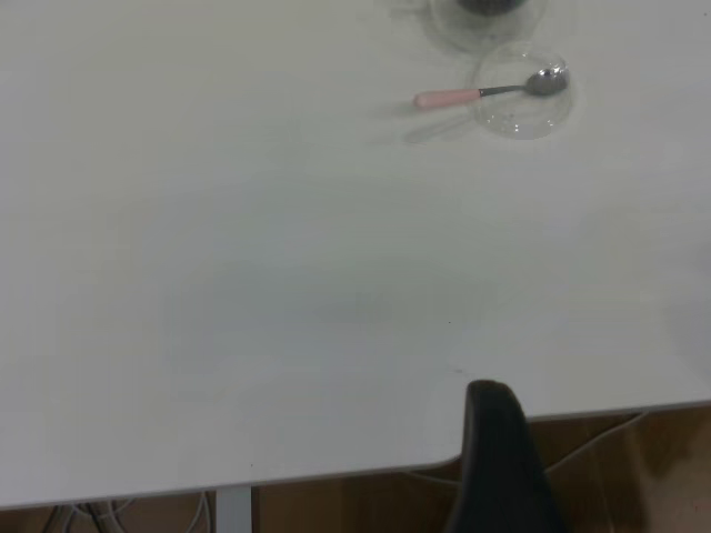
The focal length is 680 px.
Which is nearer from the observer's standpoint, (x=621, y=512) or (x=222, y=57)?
(x=222, y=57)

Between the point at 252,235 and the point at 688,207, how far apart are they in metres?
0.335

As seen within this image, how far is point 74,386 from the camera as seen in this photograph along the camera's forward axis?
0.469 m

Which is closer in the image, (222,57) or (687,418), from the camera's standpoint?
(222,57)

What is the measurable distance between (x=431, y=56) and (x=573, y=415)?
1.077ft

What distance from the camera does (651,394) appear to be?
463 mm

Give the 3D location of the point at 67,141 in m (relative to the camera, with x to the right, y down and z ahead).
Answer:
(-0.241, -0.108, 0.559)

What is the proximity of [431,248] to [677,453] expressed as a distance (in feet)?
4.161

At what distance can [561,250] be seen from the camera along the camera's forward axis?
51.2 centimetres

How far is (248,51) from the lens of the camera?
0.600 metres

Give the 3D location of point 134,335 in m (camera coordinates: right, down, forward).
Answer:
(-0.162, 0.044, 0.485)

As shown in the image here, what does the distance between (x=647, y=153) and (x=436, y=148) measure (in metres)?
0.168

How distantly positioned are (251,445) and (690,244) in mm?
351

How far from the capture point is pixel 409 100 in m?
0.576

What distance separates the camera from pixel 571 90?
0.577 meters

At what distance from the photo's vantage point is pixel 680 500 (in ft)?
4.855

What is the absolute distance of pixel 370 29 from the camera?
611 millimetres

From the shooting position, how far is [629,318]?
488 millimetres

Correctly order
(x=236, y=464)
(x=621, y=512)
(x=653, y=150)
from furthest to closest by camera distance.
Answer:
(x=621, y=512) → (x=653, y=150) → (x=236, y=464)

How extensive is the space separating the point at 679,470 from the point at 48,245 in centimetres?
143.2

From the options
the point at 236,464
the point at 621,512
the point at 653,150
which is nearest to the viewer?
the point at 236,464

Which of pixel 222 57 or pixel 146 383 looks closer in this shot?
pixel 146 383

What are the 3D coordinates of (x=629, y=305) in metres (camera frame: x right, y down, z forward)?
(0.191, 0.023, 0.492)
